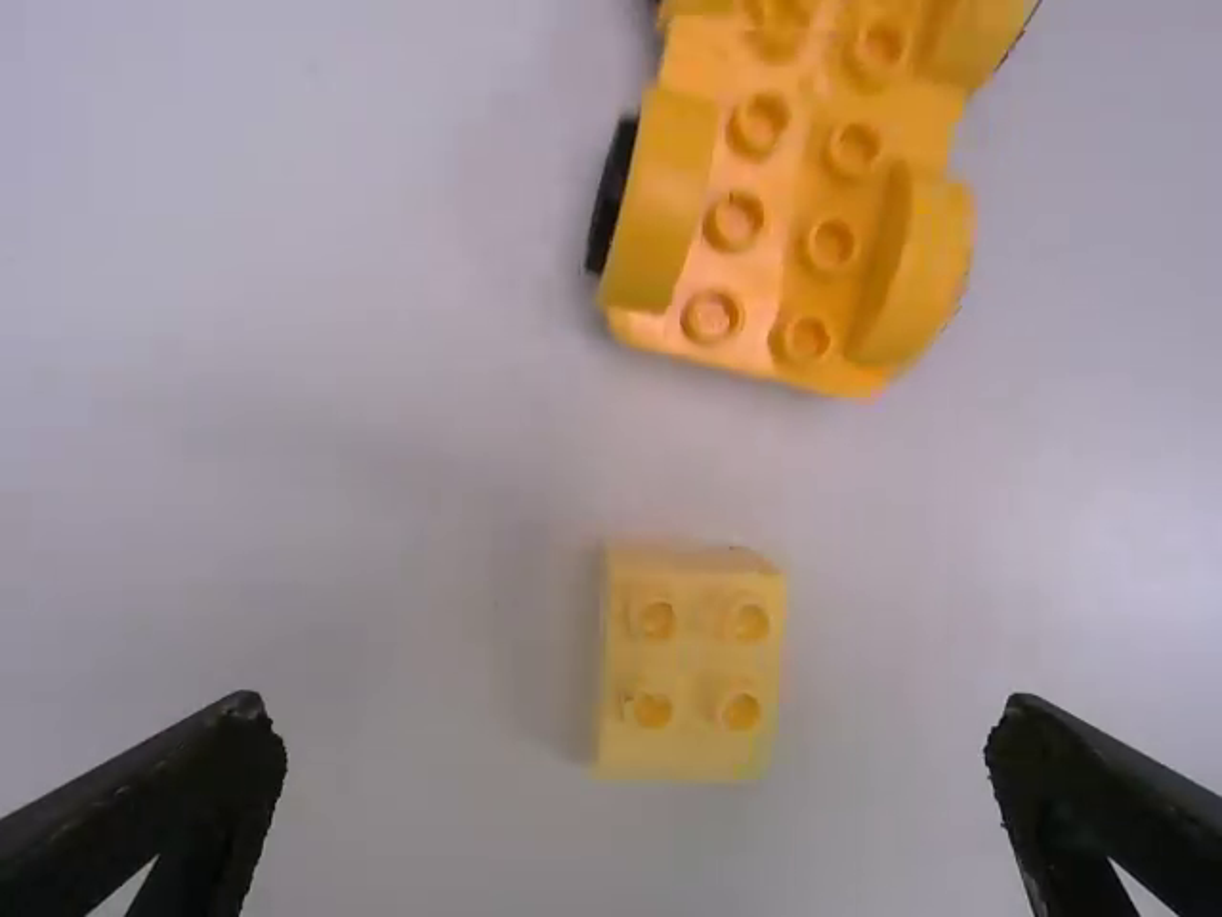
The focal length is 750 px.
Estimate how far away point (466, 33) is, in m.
0.13
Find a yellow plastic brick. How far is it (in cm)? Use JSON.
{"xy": [694, 616], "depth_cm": 13.2}
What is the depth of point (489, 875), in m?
0.15
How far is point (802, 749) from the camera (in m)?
0.16
